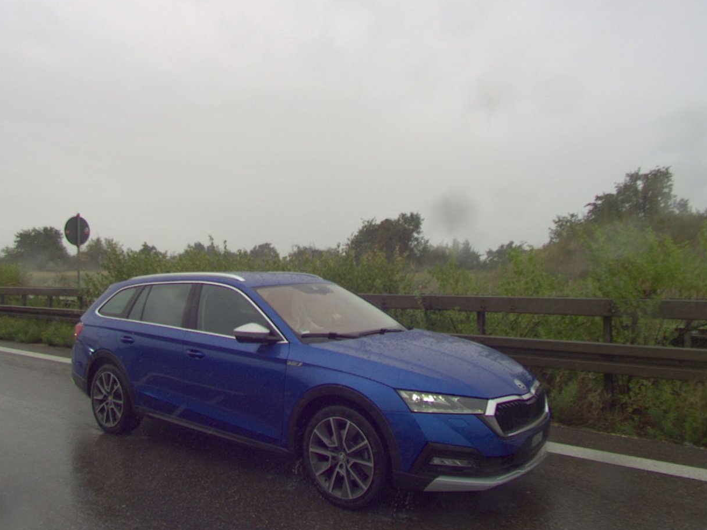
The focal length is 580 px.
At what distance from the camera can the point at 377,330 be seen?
4.78 m

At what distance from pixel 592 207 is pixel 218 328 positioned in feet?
240

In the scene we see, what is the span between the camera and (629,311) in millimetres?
6245

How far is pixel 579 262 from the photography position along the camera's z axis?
33.4 m

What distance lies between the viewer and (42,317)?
1261 cm

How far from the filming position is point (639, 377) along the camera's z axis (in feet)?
20.1

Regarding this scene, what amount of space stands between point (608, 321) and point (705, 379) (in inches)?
39.6

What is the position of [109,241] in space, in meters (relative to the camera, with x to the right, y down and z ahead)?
(-4.98, -0.47, 11.30)

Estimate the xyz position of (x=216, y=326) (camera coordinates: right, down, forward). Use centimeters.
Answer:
(-103, 45, 425)

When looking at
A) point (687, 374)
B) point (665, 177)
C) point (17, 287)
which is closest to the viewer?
point (687, 374)

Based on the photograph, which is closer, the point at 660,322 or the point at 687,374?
the point at 687,374

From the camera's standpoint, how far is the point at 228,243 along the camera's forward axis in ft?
33.5

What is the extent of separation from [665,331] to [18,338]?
12.2m

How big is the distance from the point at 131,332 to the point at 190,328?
520 millimetres

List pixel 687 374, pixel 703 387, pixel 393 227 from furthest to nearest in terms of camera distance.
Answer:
pixel 393 227 > pixel 703 387 > pixel 687 374

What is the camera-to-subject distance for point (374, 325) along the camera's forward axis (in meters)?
5.36

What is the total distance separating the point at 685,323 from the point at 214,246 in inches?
275

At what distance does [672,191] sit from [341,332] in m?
71.9

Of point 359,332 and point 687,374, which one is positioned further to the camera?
point 687,374

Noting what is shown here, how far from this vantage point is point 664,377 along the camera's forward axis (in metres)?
5.98

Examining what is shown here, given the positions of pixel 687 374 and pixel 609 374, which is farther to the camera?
pixel 609 374

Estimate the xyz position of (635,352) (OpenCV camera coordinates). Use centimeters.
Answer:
(268, 82, 603)

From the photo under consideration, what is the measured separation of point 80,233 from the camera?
14290mm
